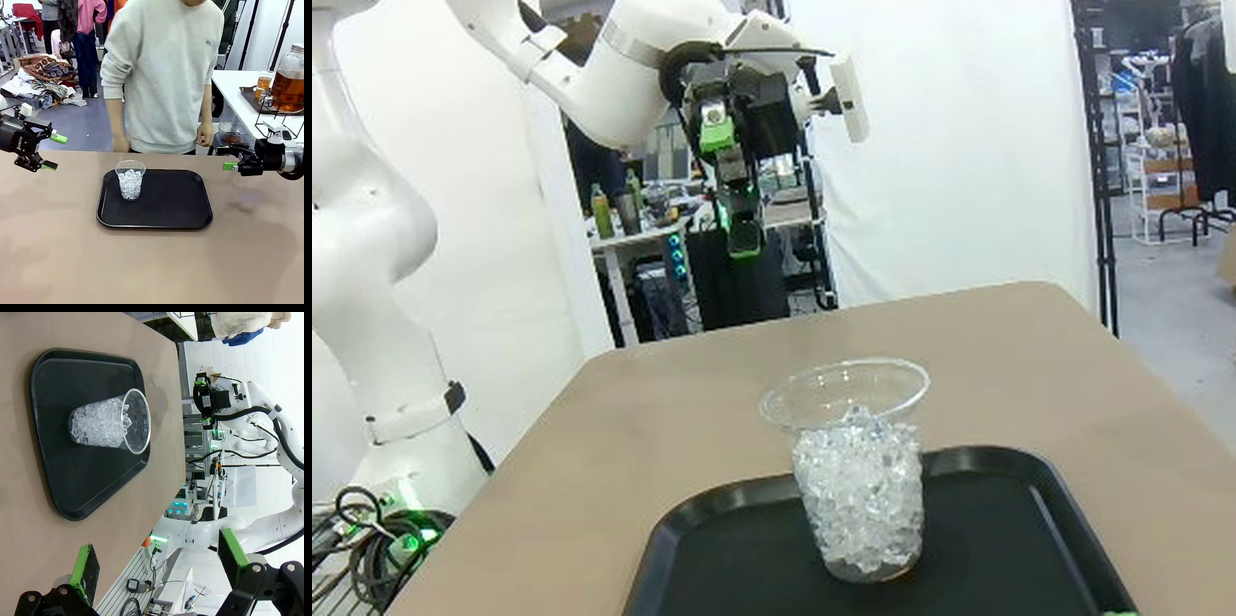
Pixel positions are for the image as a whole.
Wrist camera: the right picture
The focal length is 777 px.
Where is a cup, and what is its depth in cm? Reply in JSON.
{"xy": [860, 474], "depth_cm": 39.6}
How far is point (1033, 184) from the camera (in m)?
2.460
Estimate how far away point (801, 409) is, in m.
0.438
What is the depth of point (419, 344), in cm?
76.9
